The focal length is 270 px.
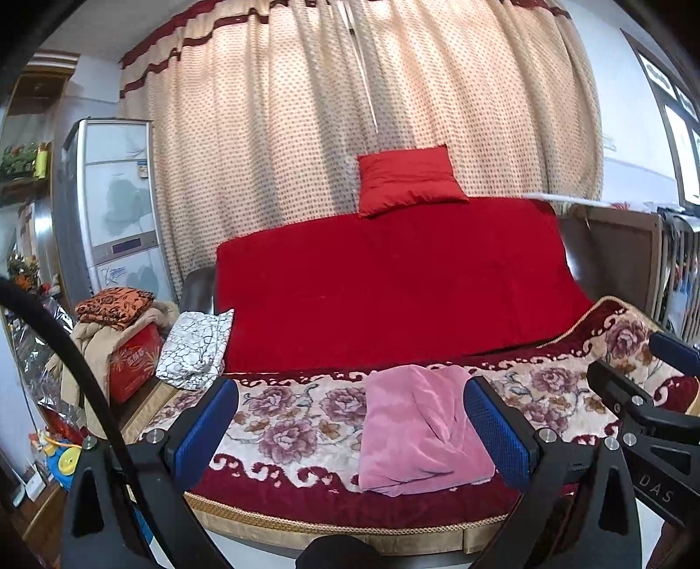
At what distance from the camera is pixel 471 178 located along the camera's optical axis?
1017mm

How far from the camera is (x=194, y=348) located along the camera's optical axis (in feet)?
2.63

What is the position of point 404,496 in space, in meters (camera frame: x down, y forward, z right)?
(0.319, 0.343, 0.091)

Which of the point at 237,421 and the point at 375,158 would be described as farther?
the point at 375,158

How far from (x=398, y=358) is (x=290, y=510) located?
530mm

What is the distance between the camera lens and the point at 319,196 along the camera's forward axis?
44.06 inches

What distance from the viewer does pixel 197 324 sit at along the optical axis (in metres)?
0.91

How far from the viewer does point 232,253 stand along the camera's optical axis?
1036mm

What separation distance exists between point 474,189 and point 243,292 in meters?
1.07

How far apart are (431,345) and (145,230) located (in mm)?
1422

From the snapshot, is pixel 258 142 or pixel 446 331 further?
pixel 258 142

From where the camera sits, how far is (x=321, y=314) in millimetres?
878

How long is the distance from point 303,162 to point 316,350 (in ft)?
2.67

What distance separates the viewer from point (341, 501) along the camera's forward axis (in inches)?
14.10

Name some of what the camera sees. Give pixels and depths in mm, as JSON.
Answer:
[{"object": "floral blanket", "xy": [297, 415], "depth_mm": 581}]

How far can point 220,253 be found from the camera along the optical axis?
105.7 centimetres

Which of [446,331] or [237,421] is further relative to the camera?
[446,331]

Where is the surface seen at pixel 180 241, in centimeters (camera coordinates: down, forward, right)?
(-32.0, 122.3, -91.2)
